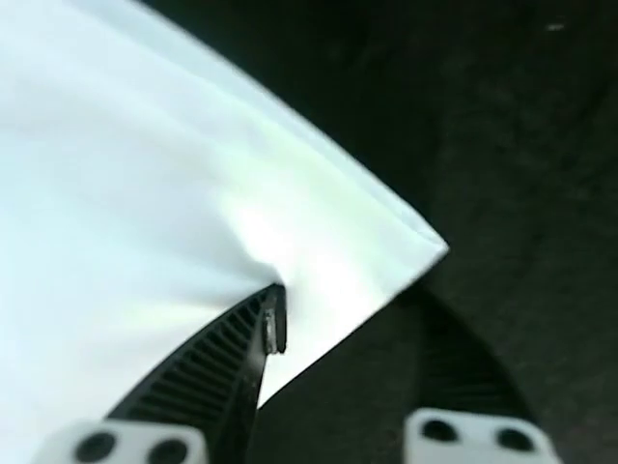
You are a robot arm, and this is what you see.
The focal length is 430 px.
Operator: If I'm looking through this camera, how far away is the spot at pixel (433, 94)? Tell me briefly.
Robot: Close to 9.2 cm.
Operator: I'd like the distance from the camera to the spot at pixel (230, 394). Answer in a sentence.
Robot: That's 9.1 cm.
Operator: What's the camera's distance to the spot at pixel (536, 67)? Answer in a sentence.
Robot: I'd estimate 8.7 cm.
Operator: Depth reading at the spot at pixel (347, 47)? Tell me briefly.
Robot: 8.8 cm or so.
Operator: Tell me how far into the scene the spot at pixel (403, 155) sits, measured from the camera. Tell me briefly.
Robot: Estimated at 10.0 cm.
